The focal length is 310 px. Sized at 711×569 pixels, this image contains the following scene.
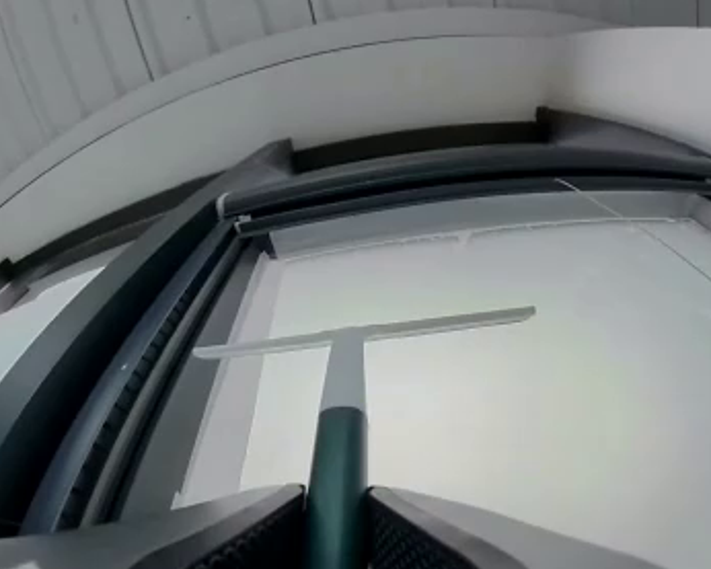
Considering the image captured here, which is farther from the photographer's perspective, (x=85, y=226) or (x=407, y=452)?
(x=85, y=226)

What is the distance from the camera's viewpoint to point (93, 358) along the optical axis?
0.172 m

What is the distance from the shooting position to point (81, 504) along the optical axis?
0.328 feet

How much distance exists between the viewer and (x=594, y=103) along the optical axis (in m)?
0.714

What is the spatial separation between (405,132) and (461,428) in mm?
1028

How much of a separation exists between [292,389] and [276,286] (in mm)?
176

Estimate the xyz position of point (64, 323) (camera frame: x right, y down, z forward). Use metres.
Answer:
(-0.226, 0.020, 0.187)

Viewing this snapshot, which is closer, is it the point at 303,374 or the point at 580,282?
the point at 303,374

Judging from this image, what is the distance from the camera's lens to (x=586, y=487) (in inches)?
5.37

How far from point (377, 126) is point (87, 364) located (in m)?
1.054

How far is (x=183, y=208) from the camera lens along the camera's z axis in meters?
0.405

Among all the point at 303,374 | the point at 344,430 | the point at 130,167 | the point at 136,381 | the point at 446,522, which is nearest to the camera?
the point at 446,522

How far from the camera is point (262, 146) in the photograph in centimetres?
102.9

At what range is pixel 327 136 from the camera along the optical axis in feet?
3.364

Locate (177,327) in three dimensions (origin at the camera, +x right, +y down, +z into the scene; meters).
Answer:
(-0.144, 0.031, 0.229)

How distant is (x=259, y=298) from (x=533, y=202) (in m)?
0.381

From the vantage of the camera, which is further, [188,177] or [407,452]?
[188,177]

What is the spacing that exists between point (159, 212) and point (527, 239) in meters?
1.161

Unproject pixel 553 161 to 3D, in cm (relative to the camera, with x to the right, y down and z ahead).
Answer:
(25.5, -16.9, 36.8)

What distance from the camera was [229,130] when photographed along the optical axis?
99.4cm

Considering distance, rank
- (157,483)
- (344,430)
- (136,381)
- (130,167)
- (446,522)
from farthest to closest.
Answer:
(130,167) > (136,381) > (157,483) > (344,430) > (446,522)

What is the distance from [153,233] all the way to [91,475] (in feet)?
0.955

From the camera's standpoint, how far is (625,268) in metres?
0.317
